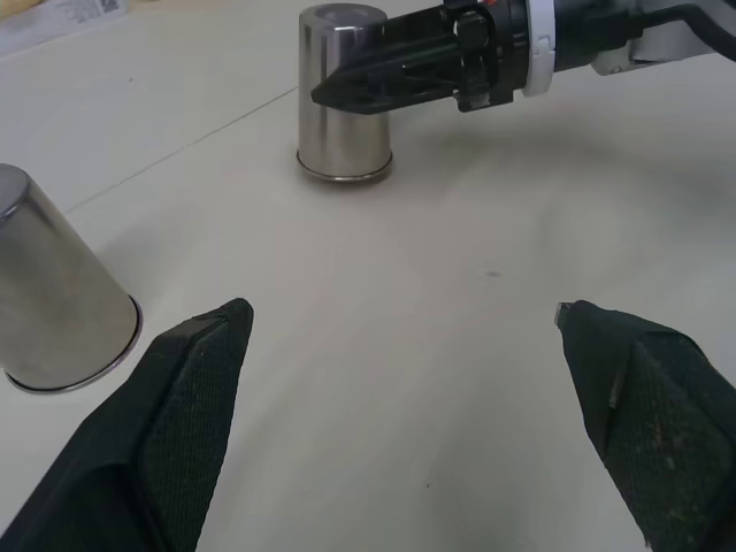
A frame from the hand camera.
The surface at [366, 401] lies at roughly 0.181 metres from the camera.
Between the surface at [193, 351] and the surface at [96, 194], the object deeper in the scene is the surface at [96, 194].
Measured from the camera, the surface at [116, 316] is 0.201 metres away.
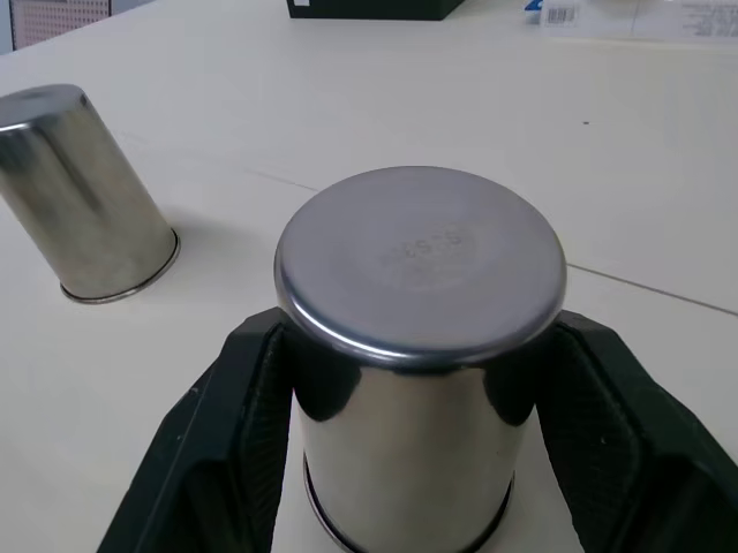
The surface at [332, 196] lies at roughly 0.092 metres from the camera.
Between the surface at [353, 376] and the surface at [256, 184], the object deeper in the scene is the surface at [256, 184].
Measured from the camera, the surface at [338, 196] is 0.092 metres away.
